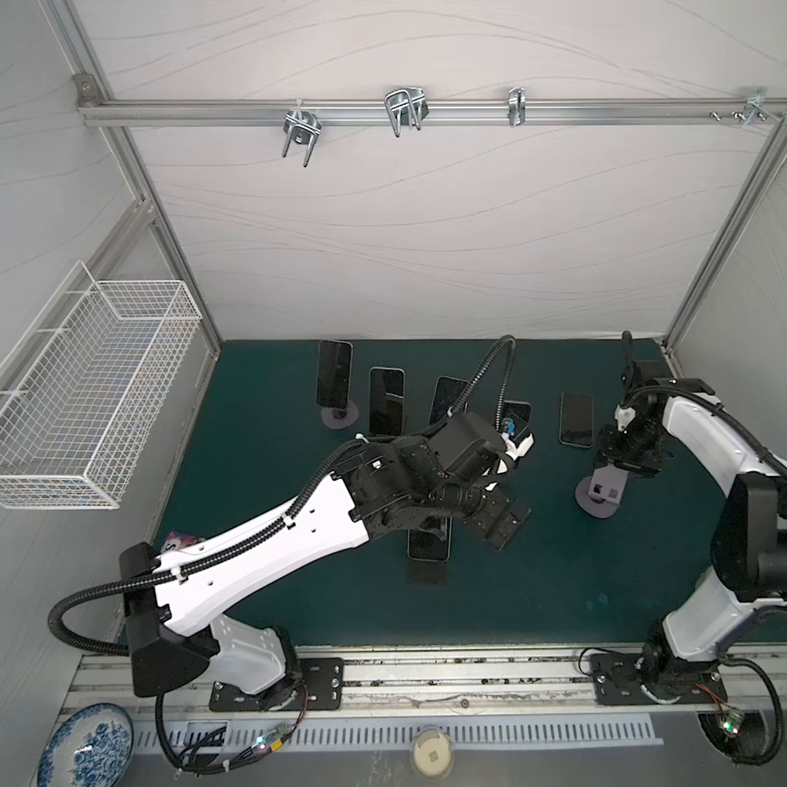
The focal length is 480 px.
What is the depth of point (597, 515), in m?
0.93
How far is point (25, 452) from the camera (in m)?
0.64
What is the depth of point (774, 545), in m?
0.48
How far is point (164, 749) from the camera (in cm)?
68.5
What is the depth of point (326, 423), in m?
1.08
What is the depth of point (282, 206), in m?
0.98
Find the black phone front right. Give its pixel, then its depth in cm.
(577, 410), 110.3 cm
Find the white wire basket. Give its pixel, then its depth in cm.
(62, 427), 68.7 cm
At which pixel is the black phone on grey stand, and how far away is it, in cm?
(452, 389), 97.4 cm
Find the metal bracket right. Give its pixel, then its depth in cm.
(757, 106), 78.4 cm
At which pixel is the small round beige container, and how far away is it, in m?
(432, 749), 0.611 m
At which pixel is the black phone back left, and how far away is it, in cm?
(336, 391), 102.8 cm
